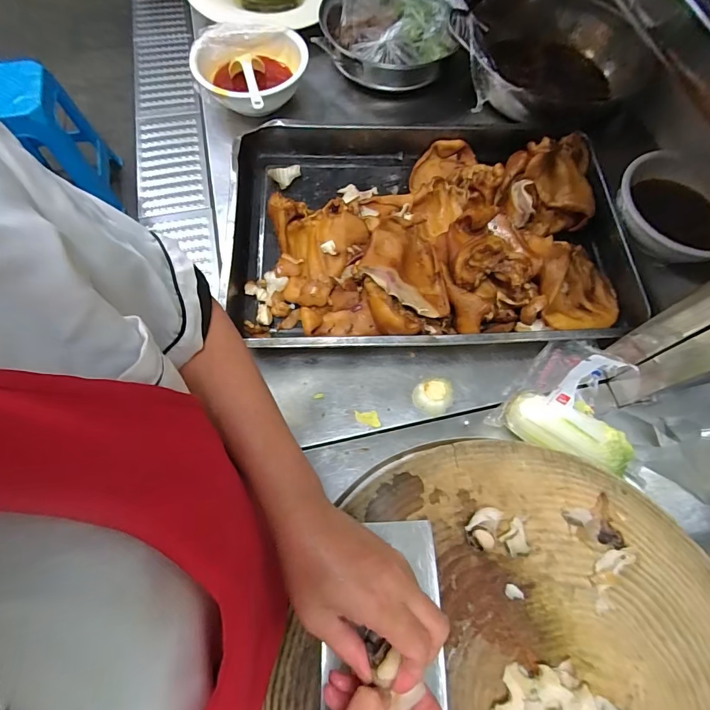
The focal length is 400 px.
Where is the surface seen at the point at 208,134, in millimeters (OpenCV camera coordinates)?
(-274, -412, 750)

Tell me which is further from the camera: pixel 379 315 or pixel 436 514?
pixel 379 315

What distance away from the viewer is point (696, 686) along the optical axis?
36.7 cm

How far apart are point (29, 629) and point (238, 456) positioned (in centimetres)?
16.0

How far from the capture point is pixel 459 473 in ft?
1.407

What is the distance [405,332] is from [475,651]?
34.1 cm

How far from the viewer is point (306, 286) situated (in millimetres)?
575

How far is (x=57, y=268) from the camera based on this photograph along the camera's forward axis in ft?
0.520

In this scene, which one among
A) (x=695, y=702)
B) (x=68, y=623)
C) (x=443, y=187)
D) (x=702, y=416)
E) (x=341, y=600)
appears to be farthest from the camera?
(x=443, y=187)

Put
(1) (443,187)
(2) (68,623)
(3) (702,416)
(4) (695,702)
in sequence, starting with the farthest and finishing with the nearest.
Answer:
(1) (443,187), (3) (702,416), (4) (695,702), (2) (68,623)

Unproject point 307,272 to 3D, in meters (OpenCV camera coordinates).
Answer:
(-0.070, -0.123, 0.597)

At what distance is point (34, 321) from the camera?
0.161 metres

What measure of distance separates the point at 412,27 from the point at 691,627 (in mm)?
958

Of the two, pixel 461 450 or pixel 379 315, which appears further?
pixel 379 315

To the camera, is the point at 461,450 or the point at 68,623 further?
the point at 461,450

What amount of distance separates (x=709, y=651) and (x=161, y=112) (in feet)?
8.746

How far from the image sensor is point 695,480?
0.478 metres

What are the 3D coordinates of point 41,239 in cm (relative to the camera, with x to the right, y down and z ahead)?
(-11.9, -4.4, 15.3)

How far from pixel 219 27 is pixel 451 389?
798 millimetres

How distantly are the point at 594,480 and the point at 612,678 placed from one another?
175 mm

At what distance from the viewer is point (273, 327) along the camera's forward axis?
57.8cm

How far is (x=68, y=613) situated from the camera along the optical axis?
14.7 cm

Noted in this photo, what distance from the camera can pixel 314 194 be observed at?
677 mm
